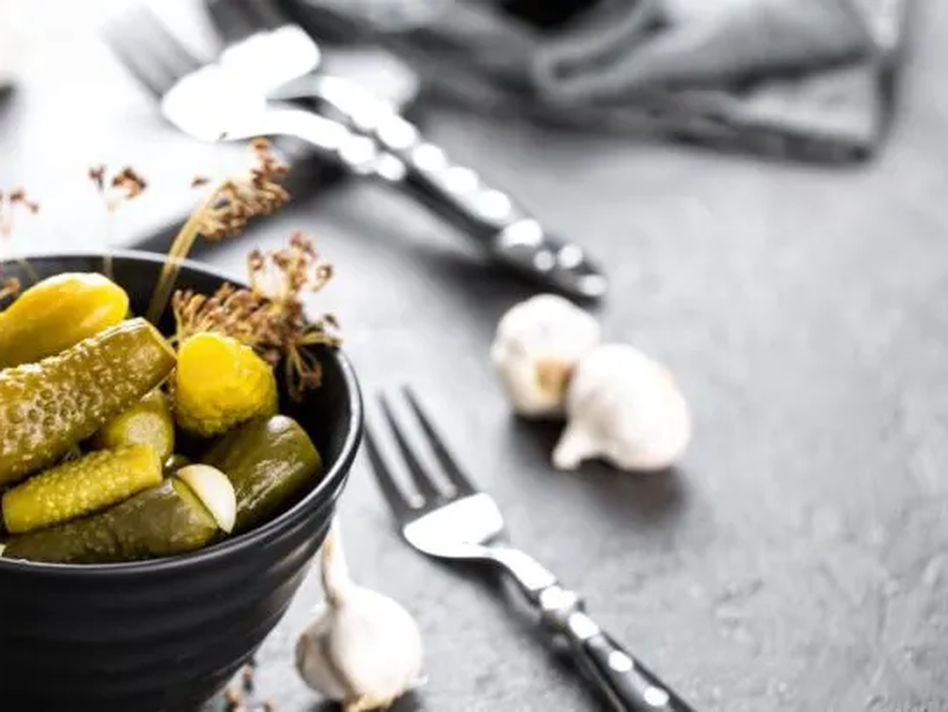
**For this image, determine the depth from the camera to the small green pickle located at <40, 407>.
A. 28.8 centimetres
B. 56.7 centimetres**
B

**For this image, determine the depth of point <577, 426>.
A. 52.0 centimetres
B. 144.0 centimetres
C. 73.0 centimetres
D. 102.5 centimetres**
C

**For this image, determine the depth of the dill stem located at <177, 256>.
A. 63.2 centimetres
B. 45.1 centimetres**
A

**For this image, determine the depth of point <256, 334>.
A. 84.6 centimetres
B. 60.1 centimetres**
B

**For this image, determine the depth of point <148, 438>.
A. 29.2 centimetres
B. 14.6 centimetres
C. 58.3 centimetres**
C

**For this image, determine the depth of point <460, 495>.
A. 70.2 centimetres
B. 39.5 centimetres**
A

